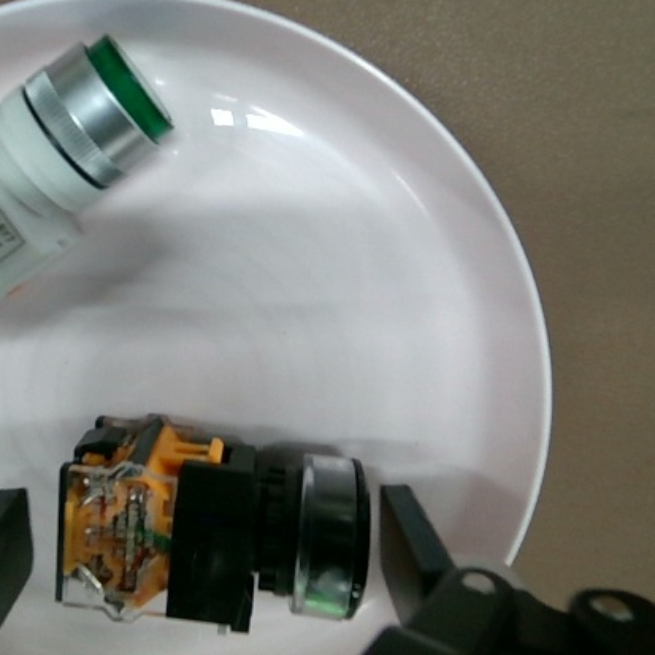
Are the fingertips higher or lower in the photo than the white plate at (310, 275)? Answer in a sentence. In the photo, the fingertips appear lower than the white plate at (310, 275).
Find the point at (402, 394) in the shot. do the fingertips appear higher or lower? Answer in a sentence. The fingertips are lower in the shot.
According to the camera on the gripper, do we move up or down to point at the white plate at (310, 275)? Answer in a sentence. To point right at the white plate at (310, 275), the image-frame shift for the gripper is up.
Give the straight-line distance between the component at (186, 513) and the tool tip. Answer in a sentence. The Euclidean distance from the gripper fingertips to the component at (186, 513) is 3.6 cm.
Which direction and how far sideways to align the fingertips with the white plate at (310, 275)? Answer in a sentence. Centering the tool tip on the white plate at (310, 275) calls for a sideways translation of 2.6 cm to the right.
